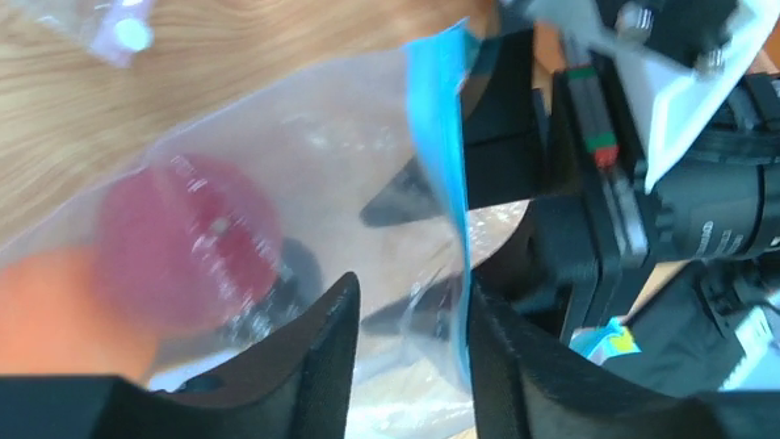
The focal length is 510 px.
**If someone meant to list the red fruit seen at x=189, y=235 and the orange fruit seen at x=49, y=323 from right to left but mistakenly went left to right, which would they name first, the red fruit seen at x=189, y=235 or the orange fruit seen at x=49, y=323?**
the orange fruit

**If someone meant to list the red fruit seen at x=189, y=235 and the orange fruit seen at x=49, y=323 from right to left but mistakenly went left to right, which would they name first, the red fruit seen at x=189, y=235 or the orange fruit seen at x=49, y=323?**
the orange fruit

